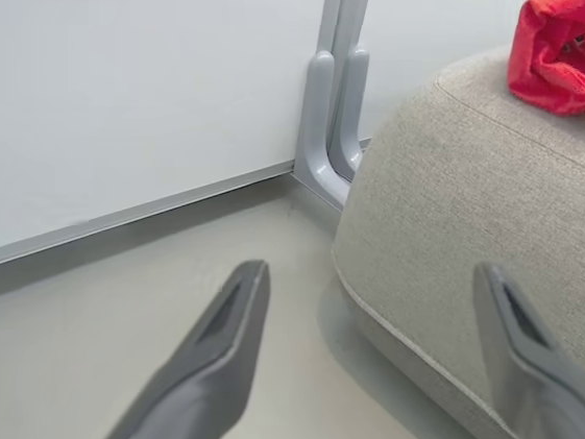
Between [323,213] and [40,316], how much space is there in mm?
408

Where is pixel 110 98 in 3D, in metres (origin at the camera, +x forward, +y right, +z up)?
(0.529, -0.177, 0.119)

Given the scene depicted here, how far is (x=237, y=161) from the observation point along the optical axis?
0.690 meters

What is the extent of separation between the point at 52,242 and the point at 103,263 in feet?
0.280

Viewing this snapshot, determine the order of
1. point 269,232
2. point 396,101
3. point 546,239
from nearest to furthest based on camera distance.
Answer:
point 546,239, point 269,232, point 396,101

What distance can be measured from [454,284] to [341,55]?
41.7 cm

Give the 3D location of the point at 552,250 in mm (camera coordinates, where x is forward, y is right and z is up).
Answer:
(335, 182, -21)

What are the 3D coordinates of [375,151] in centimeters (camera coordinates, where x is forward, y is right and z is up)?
(45.8, 7.7, 6.2)

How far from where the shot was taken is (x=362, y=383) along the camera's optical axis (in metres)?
0.558

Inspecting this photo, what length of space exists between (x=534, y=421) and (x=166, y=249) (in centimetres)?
64.5

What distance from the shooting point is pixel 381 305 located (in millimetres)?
474

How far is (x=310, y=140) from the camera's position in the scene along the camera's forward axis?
73.3 cm

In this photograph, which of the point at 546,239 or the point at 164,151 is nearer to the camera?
the point at 546,239

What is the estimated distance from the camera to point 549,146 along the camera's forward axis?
34.9cm

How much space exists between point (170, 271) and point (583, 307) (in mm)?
483

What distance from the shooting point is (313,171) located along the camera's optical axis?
2.424 ft

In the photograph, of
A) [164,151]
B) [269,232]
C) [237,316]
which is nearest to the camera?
[237,316]

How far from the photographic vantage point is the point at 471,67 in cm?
43.1

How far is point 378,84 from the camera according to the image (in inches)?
31.27

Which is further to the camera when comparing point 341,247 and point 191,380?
point 341,247

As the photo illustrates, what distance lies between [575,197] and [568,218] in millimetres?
15

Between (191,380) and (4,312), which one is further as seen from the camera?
(4,312)

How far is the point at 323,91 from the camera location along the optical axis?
2.288ft
